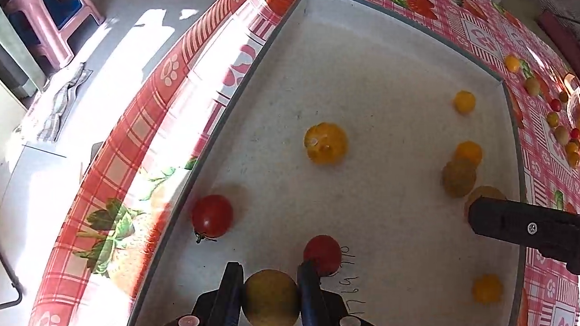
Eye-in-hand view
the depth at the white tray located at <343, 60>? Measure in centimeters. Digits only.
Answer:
19.5
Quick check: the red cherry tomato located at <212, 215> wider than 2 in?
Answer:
no
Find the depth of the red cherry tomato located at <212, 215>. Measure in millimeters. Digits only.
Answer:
130
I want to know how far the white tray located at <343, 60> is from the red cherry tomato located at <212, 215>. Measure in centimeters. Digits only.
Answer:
16.0
